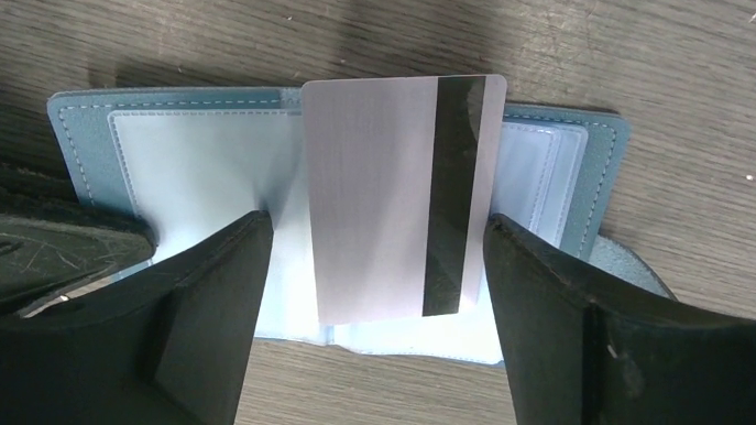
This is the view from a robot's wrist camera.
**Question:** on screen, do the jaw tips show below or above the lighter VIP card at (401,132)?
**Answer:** below

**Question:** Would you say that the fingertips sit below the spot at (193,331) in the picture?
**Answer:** no

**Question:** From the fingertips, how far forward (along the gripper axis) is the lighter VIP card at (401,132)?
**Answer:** 0.009 m

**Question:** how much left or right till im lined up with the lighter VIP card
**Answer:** 0.008 m right

